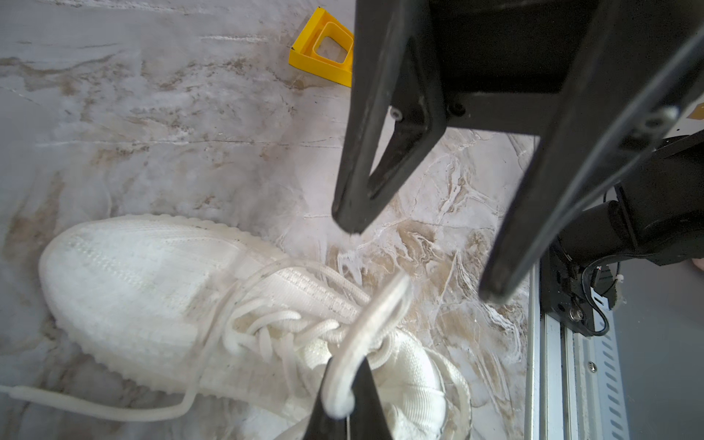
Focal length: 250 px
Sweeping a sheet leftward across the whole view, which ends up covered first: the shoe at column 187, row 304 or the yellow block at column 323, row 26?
The yellow block.

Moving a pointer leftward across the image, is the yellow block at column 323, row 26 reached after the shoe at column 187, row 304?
No.

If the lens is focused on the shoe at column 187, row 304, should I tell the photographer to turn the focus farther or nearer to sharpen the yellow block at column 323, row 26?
Farther.

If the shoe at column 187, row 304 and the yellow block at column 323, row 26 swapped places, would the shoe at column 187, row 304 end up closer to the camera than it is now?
No.

